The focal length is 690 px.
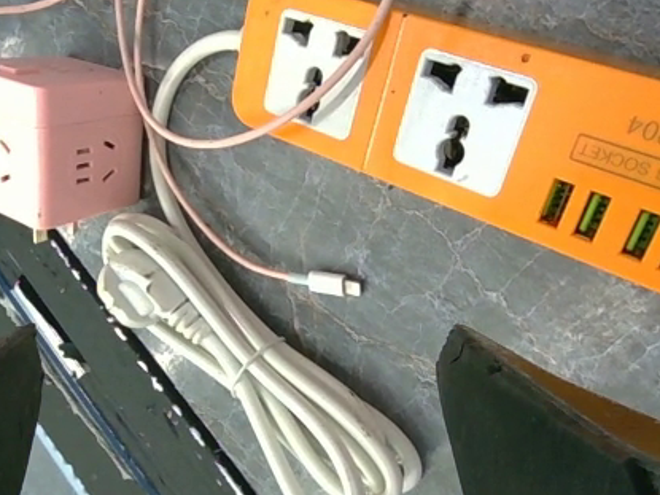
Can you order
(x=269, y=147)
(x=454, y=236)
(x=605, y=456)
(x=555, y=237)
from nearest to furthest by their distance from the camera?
(x=605, y=456)
(x=555, y=237)
(x=454, y=236)
(x=269, y=147)

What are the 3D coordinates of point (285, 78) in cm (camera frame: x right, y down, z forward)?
(-1.5, -5.5, 22.4)

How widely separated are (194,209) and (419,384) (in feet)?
0.381

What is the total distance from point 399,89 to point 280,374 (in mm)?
125

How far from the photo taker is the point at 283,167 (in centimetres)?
27.1

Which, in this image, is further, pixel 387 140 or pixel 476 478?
pixel 387 140

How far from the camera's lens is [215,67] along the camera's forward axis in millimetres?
275

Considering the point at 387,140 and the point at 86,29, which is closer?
the point at 387,140

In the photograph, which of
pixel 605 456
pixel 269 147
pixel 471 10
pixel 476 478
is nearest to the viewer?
pixel 605 456

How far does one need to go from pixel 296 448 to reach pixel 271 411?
18 millimetres

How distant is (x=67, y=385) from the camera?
38.4 centimetres

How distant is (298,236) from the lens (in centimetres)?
27.6

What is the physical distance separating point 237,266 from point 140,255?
0.042 m

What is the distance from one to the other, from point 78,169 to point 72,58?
0.067m

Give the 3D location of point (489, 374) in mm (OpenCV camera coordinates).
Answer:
(27, 22, 123)

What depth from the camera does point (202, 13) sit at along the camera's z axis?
0.271m

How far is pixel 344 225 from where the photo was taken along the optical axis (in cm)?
26.3

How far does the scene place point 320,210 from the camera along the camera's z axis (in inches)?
10.54

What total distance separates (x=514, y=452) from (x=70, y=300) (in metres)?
0.308

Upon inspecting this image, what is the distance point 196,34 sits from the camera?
0.906ft

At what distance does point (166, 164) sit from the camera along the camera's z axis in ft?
0.956

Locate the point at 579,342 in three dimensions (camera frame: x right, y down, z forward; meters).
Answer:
(0.079, 0.031, 0.231)
